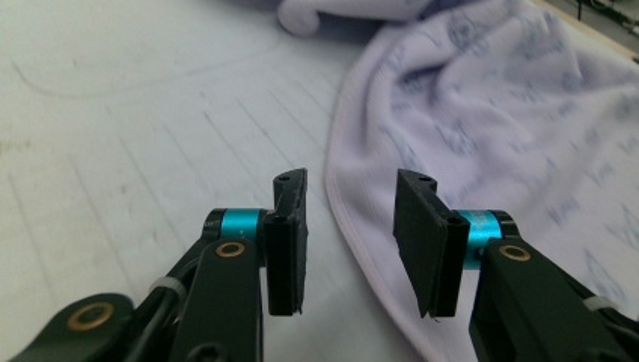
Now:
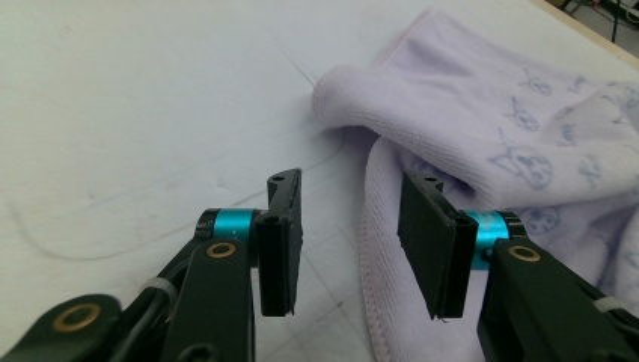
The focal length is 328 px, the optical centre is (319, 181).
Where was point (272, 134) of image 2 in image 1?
[219, 36]
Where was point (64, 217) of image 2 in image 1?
[53, 74]
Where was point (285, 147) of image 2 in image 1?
[230, 43]
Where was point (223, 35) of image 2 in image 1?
out of view
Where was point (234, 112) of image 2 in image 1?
[189, 20]
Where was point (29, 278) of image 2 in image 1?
[30, 105]
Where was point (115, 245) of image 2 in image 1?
[94, 91]
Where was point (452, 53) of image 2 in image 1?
out of view
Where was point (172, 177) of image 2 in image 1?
[138, 56]
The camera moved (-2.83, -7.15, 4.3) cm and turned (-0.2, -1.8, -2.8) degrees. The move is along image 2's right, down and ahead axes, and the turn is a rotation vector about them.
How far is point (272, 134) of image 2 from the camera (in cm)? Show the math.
In image 1: (219, 36)
Lens distortion: small
With the camera's turn undone = (219, 36) rotated by (0.2, 1.8, 2.8) degrees = (237, 31)
Shift in y = 31 - 134 = -103 px
Pixels from centre = 31 - 181 = -150 px
Depth = (focal length × move down - pixels from centre × move ahead) / shift = (328 × (-7.15) - (-150) × 4.3) / (-103) = (-2345.2 - (-645)) / (-103) = -1700.2 / (-103) = 16.5 cm
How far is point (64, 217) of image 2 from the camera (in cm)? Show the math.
In image 1: (53, 74)
Lens distortion: small
With the camera's turn undone = (53, 74) rotated by (0.2, 1.8, 2.8) degrees = (75, 63)
Shift in y = 63 - 217 = -154 px
Pixels from centre = 63 - 181 = -118 px
Depth = (focal length × move down - pixels from centre × move ahead) / shift = (328 × (-7.15) - (-118) × 4.3) / (-154) = (-2345.2 - (-507.4)) / (-154) = -1837.8 / (-154) = 11.9 cm
